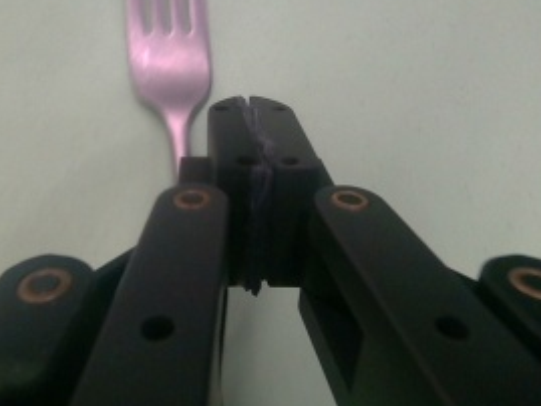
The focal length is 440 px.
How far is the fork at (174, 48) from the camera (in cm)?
12.9
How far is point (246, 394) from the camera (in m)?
0.120
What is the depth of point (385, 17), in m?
0.141
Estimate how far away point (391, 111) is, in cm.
13.6
